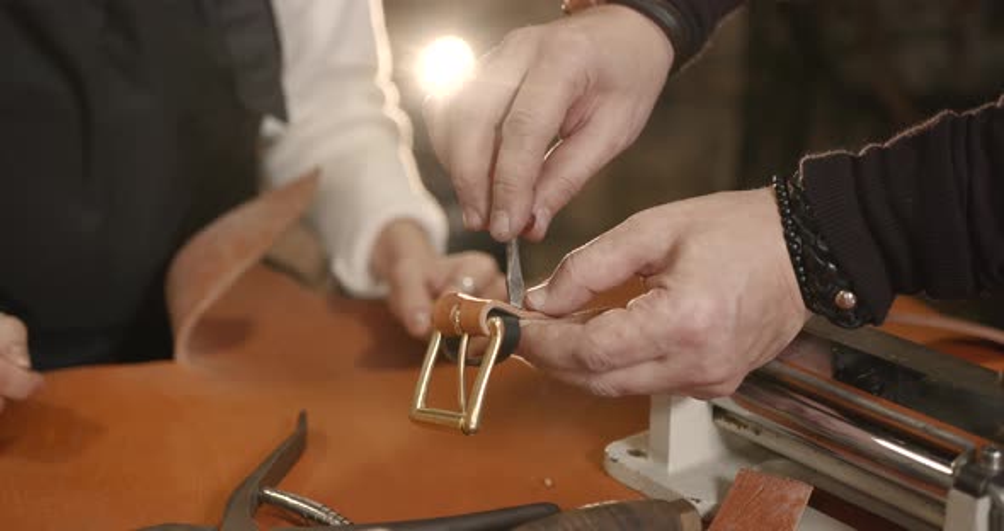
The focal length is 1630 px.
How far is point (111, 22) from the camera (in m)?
1.07
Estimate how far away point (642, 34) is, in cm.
89.8
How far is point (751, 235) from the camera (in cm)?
74.6
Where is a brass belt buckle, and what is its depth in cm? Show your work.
Pixel: (479, 388)
Edges: (434, 422), (496, 317)
Span in pixels = √((496 − 434)² + (422 − 317)²) = 122 px
True span ≈ 5.5 cm
Distance = focal length × true span ÷ span in pixels = 1630 × 5.5 ÷ 122 = 73.5 cm
